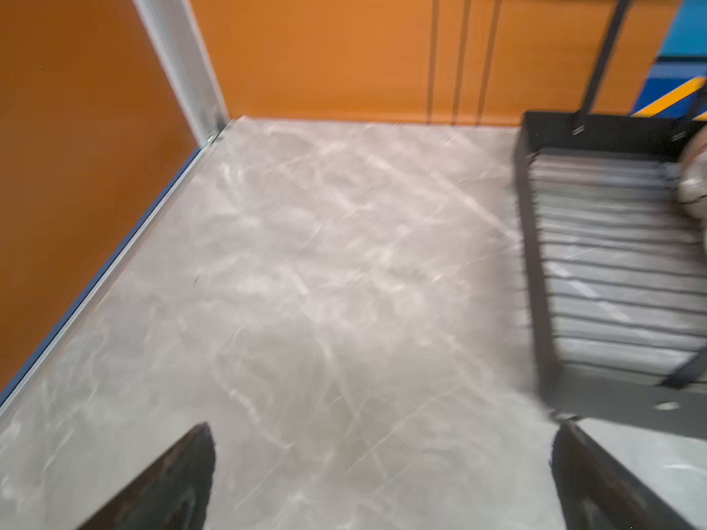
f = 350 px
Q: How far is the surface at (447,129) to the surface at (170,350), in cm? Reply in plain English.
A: ~40.0 centimeters
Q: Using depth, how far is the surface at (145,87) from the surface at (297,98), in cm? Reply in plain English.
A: 19.0 centimeters or so.
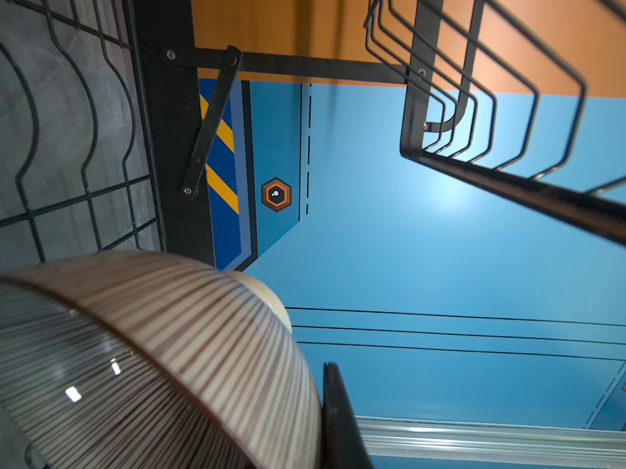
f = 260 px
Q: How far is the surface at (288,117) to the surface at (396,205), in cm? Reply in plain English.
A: ~18.7 centimeters
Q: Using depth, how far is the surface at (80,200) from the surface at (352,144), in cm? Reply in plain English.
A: 28.3 centimeters or so.
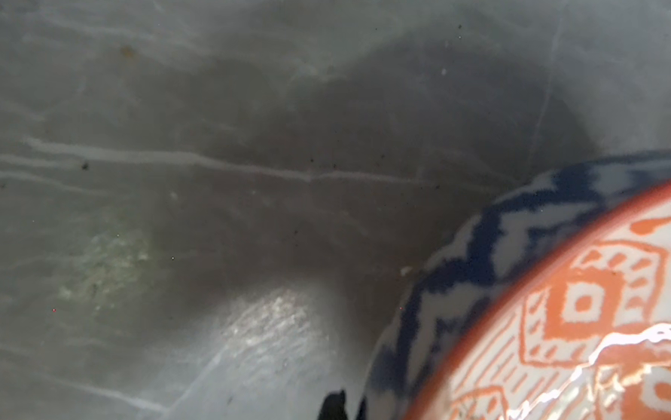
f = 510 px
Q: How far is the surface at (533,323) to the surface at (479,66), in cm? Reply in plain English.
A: ~5.9 centimeters
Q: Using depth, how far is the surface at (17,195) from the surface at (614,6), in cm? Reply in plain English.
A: 13.9 centimeters or so.
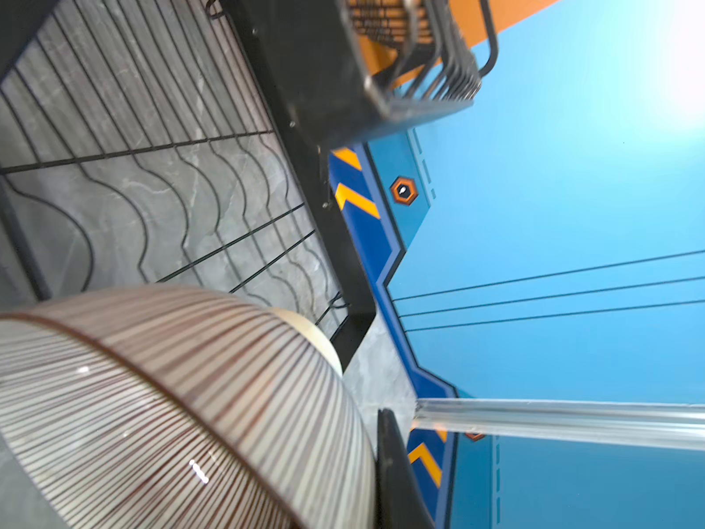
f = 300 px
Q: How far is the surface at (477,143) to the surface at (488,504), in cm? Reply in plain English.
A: ~54.0 centimeters
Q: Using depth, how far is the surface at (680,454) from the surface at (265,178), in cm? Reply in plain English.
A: 70.6 centimeters or so.
